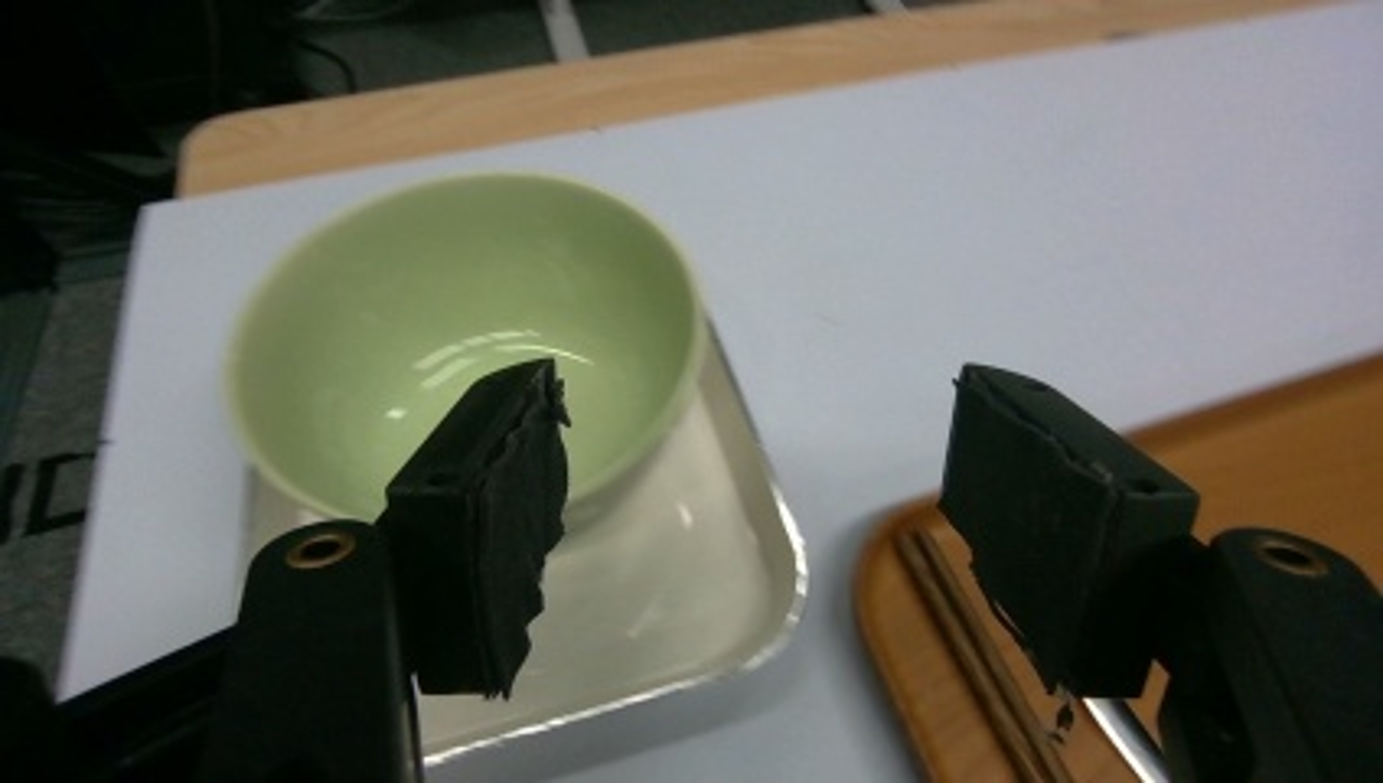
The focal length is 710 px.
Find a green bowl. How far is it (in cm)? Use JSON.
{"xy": [497, 269], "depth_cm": 23.1}
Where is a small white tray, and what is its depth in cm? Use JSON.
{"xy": [673, 579], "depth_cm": 21.0}
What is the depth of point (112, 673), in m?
0.192
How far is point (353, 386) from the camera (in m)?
0.212
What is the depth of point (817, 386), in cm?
25.4
